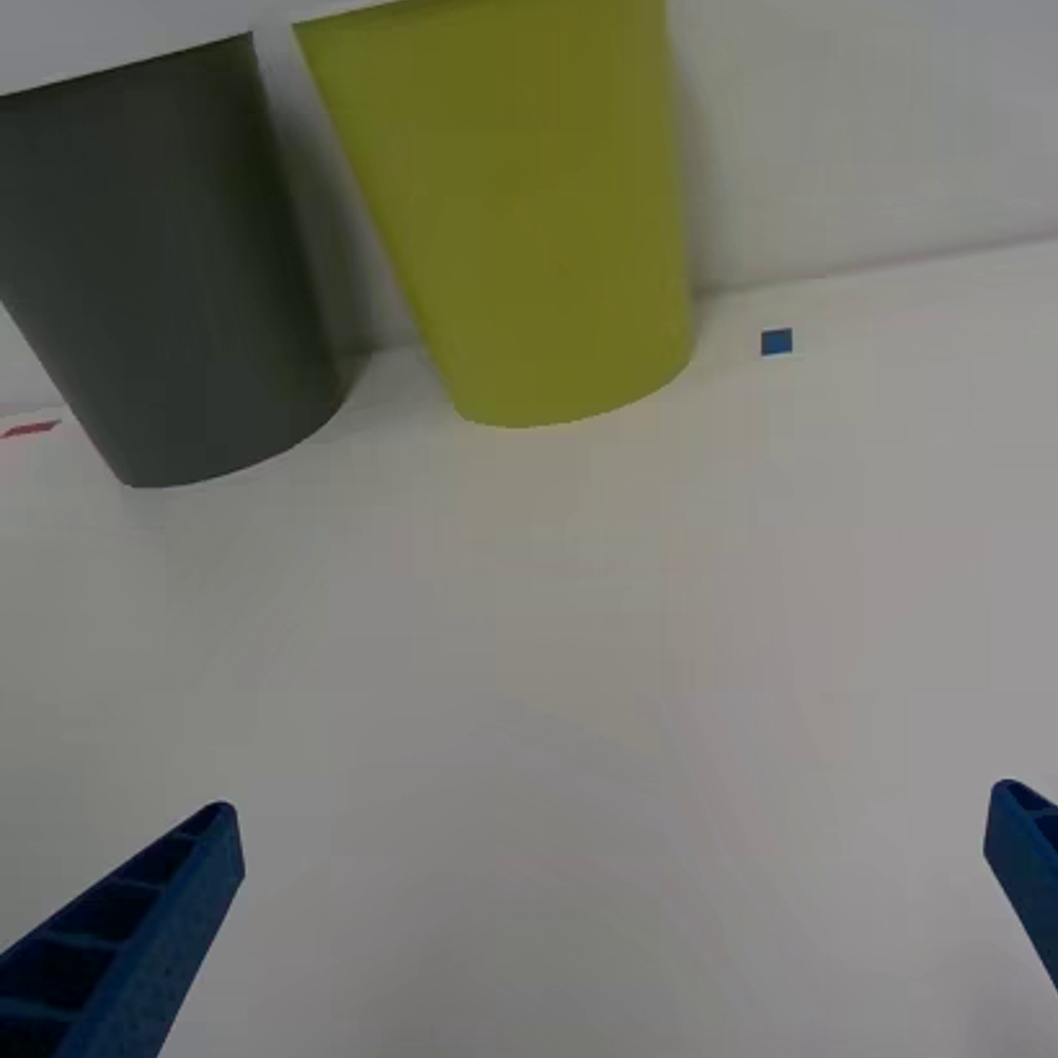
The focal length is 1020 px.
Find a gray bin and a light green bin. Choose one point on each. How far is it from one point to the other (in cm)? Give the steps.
Gray bin: pixel (156, 269), depth ≈ 54.3 cm
Light green bin: pixel (519, 192), depth ≈ 50.7 cm
Offset across the image ≈ 20.2 cm
Depth offset = 54.3 − 50.7 = 3.6 cm
Straight-line distance = √(offset across the image² + depth offset²) = √(20.2² + 3.6²) = 20.5 cm
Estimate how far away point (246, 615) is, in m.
0.467
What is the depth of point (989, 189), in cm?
67.0
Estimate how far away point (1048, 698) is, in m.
0.323
